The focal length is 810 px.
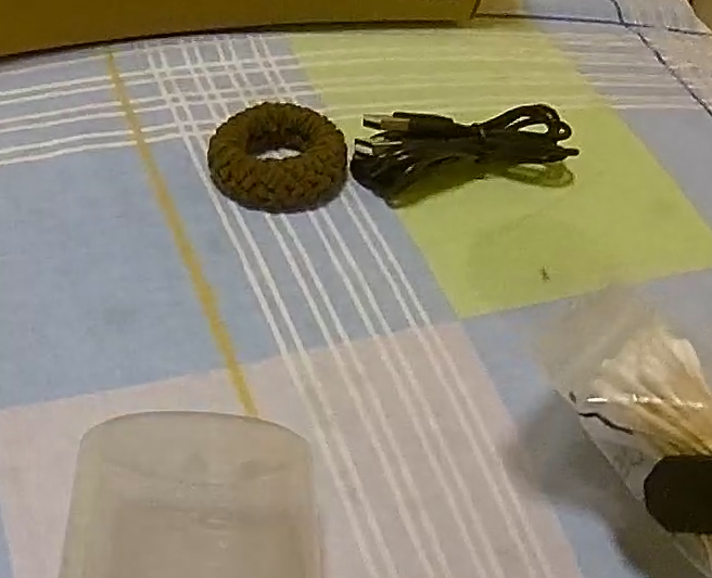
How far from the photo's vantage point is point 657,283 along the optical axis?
0.298 m

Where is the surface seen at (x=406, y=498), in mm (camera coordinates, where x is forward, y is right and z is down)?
(211, 14, 55)

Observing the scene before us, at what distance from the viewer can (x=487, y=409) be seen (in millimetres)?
237

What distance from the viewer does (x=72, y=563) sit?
5.21 inches

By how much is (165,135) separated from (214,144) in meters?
0.025

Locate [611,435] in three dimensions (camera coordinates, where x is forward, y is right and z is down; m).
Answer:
(0.192, 0.064, 0.034)

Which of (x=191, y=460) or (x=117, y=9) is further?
(x=117, y=9)

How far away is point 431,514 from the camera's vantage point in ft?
0.690

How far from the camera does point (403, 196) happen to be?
288 mm

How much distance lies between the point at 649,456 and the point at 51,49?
26.0 cm

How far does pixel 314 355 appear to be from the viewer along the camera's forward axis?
234 millimetres

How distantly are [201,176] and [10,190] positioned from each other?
0.064 meters

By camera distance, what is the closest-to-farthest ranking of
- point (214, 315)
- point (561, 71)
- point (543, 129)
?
point (214, 315) → point (543, 129) → point (561, 71)

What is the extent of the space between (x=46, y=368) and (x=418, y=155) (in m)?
0.144

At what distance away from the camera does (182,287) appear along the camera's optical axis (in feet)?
0.780

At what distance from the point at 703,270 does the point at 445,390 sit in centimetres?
14.4

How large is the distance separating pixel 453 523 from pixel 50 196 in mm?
160

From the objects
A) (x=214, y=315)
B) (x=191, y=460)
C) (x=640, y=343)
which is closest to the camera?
(x=191, y=460)

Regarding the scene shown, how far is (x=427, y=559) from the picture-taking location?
201mm

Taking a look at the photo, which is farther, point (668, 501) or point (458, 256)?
point (458, 256)

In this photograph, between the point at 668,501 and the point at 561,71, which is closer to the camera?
the point at 668,501

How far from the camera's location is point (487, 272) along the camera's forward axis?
0.903ft

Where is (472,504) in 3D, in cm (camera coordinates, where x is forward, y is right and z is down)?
(21.5, 3.3, 5.8)
